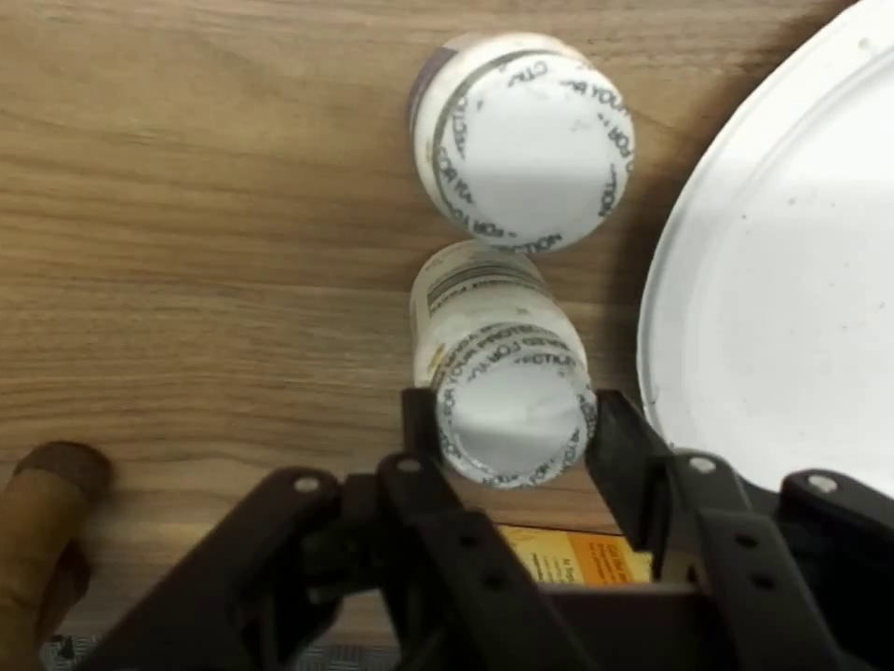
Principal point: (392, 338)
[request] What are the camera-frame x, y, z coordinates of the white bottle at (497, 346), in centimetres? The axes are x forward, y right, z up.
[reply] (15.9, 2.5, -0.2)
